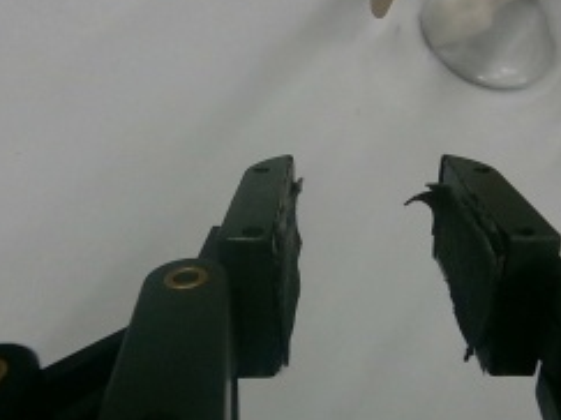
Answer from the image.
Is pixel column 506, row 248 located more distant from the camera compared to pixel column 432, row 61? (Y/N)

N

Is pixel column 19, row 273 located more distant from the camera compared to pixel column 550, row 139? (Y/N)

N

Is pixel column 38, row 79 located more distant from the camera compared to pixel column 12, row 294? (Y/N)

Y

i need the depth for pixel column 303, row 238
Report lengths in inches.

about 8.4 in

What's the distance between pixel column 432, row 61 and pixel column 19, row 273 (inches)?

about 8.2 in

